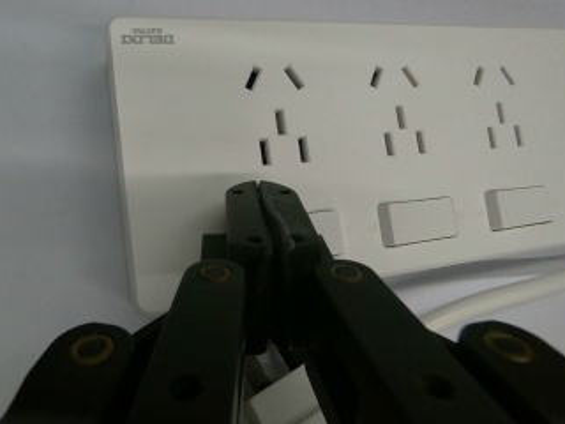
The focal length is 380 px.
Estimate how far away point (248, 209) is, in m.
0.088
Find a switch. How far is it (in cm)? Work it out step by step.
Position in the image: (417, 221)
Endpoints: (414, 201), (420, 241)
Size in the image = √((420 − 414)² + (241 − 201)²) = 40 px
Real size ≈ 1.3 cm
Depth = focal length × real size / size in the image = 380 × 1.3 / 40 = 12.3 cm
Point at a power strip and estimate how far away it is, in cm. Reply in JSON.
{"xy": [422, 126], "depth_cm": 13.2}
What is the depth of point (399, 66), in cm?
13.3
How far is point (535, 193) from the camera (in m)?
0.140
